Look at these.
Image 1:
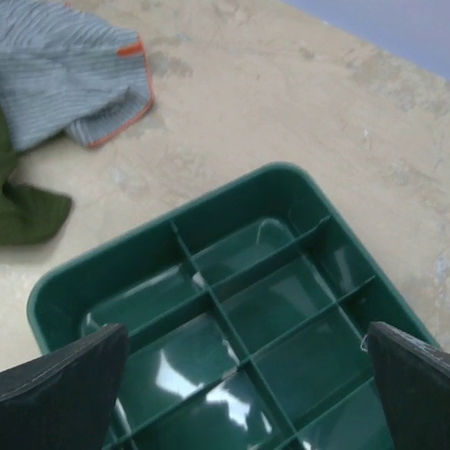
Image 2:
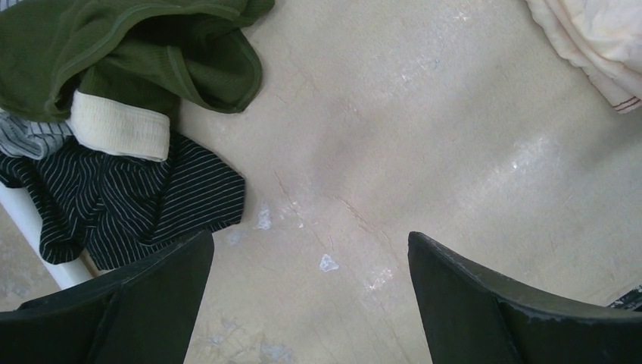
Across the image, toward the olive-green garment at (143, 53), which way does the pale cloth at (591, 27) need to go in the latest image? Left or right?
left
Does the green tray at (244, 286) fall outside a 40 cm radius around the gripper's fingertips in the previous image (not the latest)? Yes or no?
No
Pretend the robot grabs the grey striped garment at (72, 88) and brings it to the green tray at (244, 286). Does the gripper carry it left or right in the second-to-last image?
right
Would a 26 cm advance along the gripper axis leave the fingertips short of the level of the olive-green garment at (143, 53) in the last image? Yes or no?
No
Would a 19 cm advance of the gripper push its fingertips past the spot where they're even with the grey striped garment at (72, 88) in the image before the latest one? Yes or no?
No
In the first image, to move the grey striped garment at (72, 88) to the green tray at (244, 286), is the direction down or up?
down
